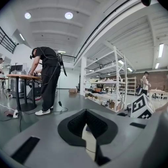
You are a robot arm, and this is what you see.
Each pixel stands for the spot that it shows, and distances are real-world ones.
The distance of point x=75, y=95 from point x=93, y=78 is about 1.28 metres.
The z-distance from the camera to point x=89, y=102 is 1.72 metres.
Looking through the camera, point x=67, y=100 is about 1.86 metres away.
Measured point to point, point x=122, y=111 and point x=67, y=100 are 1.95 metres apart.
The range from the camera to point x=67, y=78 is 5.55 metres.
